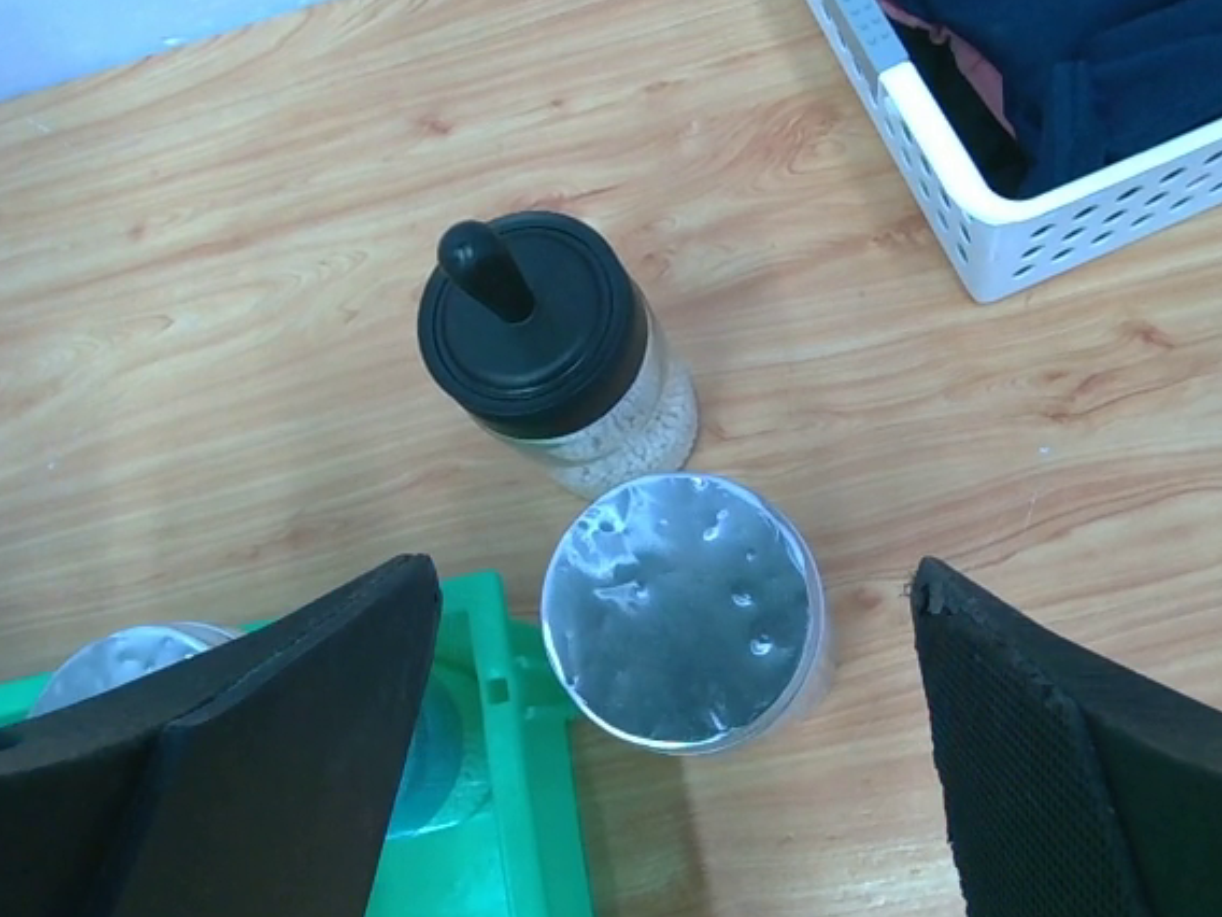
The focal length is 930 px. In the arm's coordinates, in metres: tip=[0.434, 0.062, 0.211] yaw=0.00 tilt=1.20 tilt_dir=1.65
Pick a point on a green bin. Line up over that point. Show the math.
Green bin: at (519, 853)
Going straight down, the gripper lands at: (707, 617)
Offset right in the picture ≈ -0.064 m
Offset up in the picture ≈ -0.051 m
Picture right, in the arm's axes = (cos(yaw), sin(yaw)) = (cos(0.00), sin(0.00)) = (1.000, 0.000)
Picture up, in the arm's axes = (-sin(yaw), cos(yaw)) = (0.000, 1.000)
Move = offset right · picture right + offset up · picture up = -0.064 · (1.000, 0.000) + (-0.051) · (0.000, 1.000) = (-0.064, -0.051) m
New position = tip + move = (0.434, 0.062) + (-0.064, -0.051) = (0.370, 0.011) m
Distance to move = √((-0.064)² + (-0.051)²) = 0.082 m
Already lined up (within 0.02 m)? 0.082 ≥ 0.02, so no
